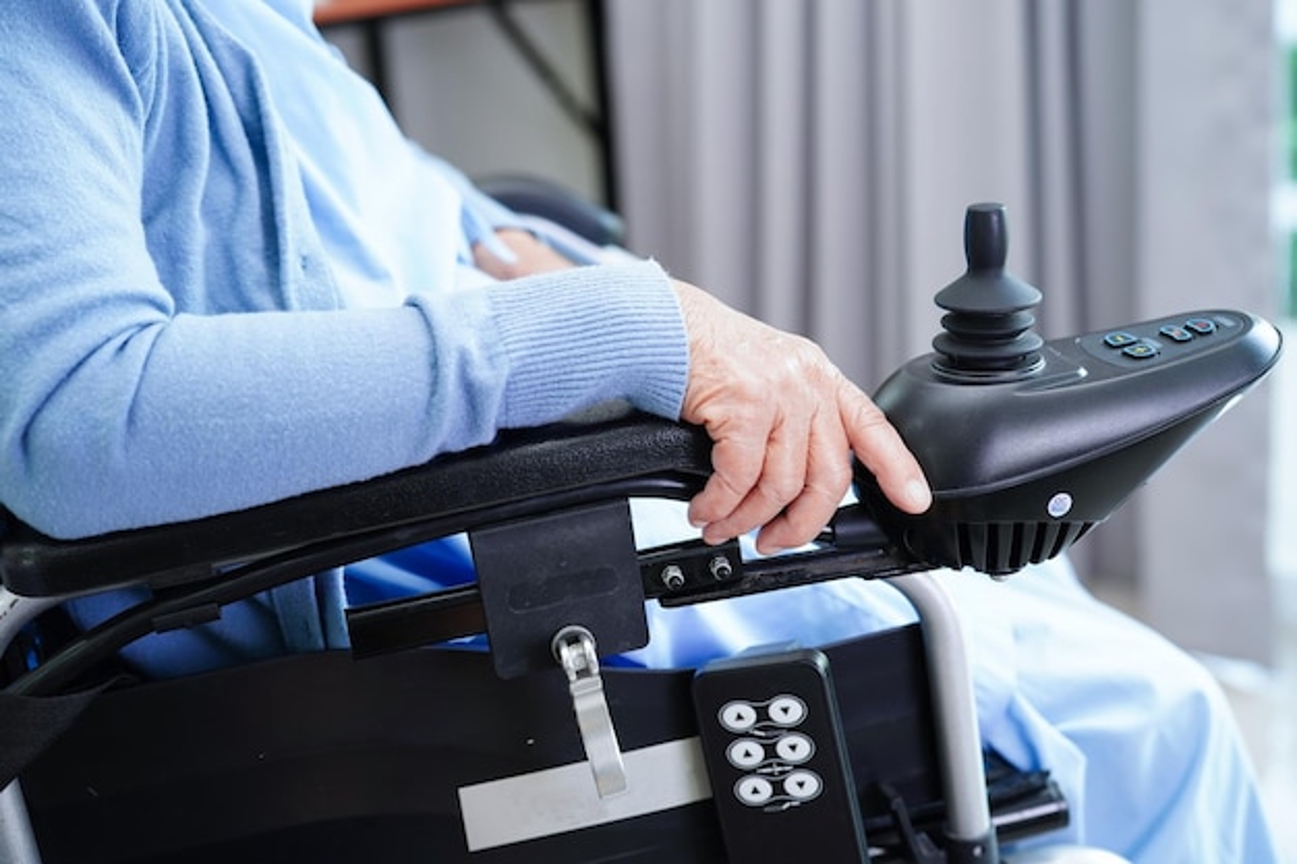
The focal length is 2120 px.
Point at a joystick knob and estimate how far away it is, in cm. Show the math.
Position in the image: (987, 309)
Endpoints: (985, 204), (989, 380)
Apparent size = sqrt((989 - 985)^2 + (380 - 204)^2) = 176 px
True size ≈ 6.8 cm
Distance from the camera = focal length * true size / apparent size = 2120 * 6.8 / 176 = 81.9 cm
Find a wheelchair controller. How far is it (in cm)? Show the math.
Position in the image: (1049, 413)
Endpoints: (862, 496), (1264, 322)
Apparent size = sqrt((1264 - 862)^2 + (496 - 322)^2) = 438 px
True size ≈ 16.7 cm
Distance from the camera = focal length * true size / apparent size = 2120 * 16.7 / 438 = 80.8 cm
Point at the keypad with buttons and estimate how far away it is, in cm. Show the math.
Position in the image: (1157, 338)
Endpoints: (1086, 349), (1235, 324)
Apparent size = sqrt((1235 - 1086)^2 + (349 - 324)^2) = 151 px
True size ≈ 5.9 cm
Distance from the camera = focal length * true size / apparent size = 2120 * 5.9 / 151 = 82.8 cm
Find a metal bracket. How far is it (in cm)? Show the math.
Position in the image: (591, 709)
Endpoints: (568, 626), (616, 794)
Apparent size = sqrt((616 - 568)^2 + (794 - 626)^2) = 175 px
True size ≈ 6.6 cm
Distance from the camera = focal length * true size / apparent size = 2120 * 6.6 / 175 = 80.0 cm
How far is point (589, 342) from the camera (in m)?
0.796
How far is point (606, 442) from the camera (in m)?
0.795
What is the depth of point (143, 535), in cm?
77.7
